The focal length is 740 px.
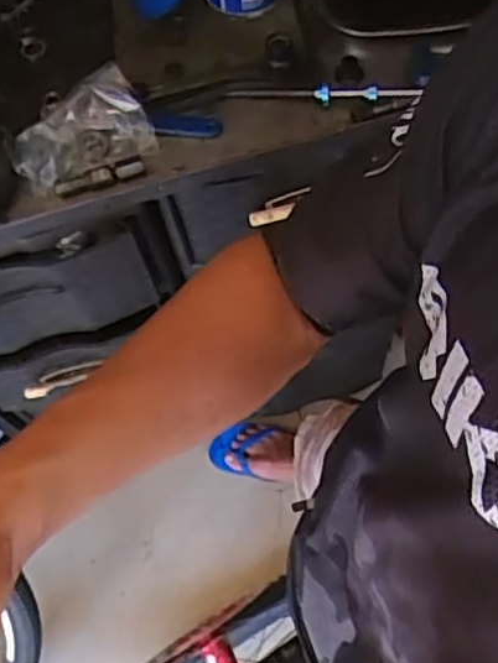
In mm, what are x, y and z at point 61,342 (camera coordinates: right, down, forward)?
(-247, 13, 989)

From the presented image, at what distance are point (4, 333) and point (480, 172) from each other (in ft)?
2.498

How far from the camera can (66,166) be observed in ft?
2.548

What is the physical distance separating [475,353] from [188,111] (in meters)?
0.590

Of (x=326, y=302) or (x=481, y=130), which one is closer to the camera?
(x=481, y=130)

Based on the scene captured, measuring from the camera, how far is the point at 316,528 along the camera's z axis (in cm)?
59.8

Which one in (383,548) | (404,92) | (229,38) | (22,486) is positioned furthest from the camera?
(229,38)

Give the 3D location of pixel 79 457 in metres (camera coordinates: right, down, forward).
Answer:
(-0.076, 0.056, 0.344)

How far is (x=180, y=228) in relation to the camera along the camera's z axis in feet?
2.942

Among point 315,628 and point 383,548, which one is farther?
point 315,628

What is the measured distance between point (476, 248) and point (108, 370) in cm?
18.9

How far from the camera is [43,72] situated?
85.6 cm

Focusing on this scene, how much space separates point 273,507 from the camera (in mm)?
1491

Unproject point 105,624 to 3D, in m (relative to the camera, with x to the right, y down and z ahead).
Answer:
(-0.262, 0.534, 1.412)

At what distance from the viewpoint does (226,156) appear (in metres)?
0.775

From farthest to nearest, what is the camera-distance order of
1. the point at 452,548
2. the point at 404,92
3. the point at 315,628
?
1. the point at 404,92
2. the point at 315,628
3. the point at 452,548

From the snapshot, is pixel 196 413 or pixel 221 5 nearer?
pixel 196 413

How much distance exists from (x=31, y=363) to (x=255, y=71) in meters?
0.493

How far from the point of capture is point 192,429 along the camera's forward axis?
1.323 ft

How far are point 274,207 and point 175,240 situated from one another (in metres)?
0.141

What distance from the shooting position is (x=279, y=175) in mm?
824

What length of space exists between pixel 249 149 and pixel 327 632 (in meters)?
0.469

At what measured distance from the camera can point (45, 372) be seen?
1044 mm
